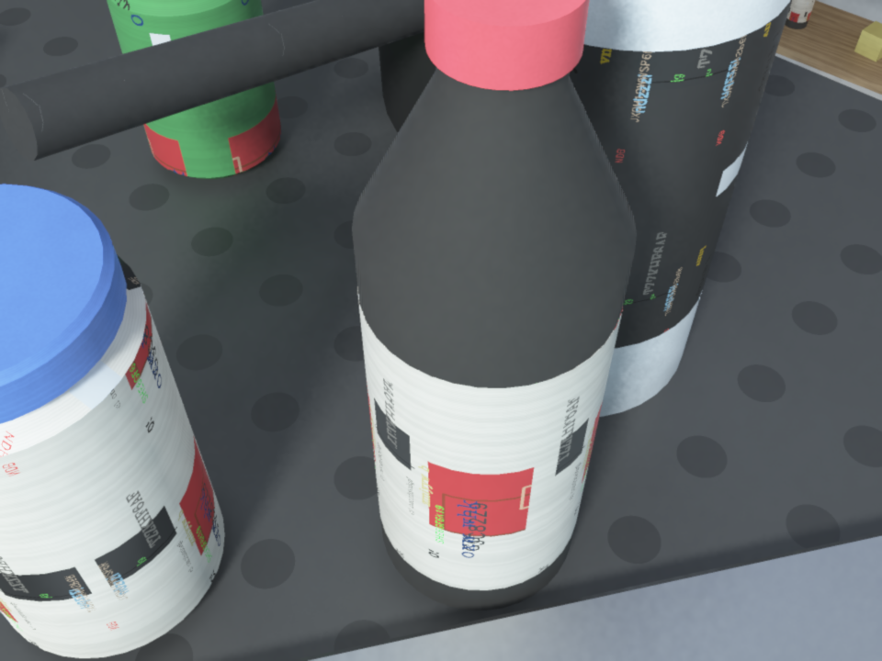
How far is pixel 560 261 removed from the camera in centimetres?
19.5

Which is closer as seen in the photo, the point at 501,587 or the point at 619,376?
the point at 501,587

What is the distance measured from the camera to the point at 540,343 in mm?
203

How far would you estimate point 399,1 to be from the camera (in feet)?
1.166

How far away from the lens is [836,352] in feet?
1.216

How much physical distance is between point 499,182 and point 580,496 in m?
0.131

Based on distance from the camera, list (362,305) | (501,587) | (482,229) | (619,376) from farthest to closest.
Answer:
1. (619,376)
2. (501,587)
3. (362,305)
4. (482,229)

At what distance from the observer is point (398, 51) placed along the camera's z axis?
1.362 ft

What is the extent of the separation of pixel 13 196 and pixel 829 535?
269 mm

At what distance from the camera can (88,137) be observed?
11.26 inches

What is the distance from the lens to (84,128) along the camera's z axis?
28.2cm

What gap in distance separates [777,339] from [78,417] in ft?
0.878

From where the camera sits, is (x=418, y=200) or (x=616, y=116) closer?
(x=418, y=200)

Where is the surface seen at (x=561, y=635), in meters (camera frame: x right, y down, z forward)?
(0.036, 0.091, 0.286)

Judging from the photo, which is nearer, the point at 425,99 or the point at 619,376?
the point at 425,99

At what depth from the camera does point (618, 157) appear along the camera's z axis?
0.845 ft

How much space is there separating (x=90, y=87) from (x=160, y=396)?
0.333 ft

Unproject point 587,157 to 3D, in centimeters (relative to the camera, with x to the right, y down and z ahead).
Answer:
(2.9, -3.5, 19.3)

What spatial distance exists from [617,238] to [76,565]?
0.159m

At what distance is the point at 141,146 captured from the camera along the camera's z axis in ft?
1.478

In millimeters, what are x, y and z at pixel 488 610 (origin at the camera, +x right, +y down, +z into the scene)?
(15, 89, 304)

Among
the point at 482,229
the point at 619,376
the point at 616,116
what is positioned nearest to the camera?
the point at 482,229

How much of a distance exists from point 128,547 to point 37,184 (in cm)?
24.0
